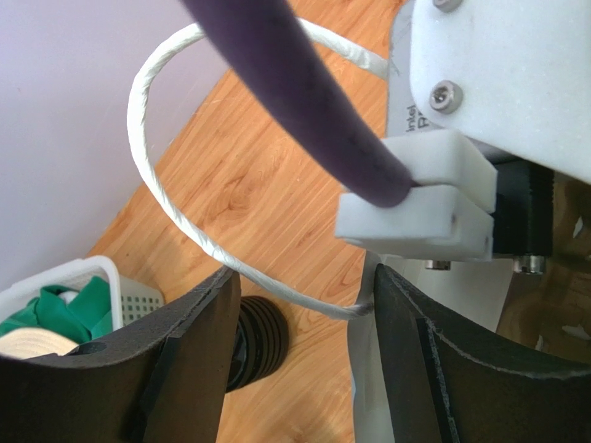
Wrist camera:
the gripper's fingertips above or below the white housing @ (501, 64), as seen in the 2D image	Below.
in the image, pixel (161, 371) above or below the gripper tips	Below.
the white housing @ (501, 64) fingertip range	10 centimetres.
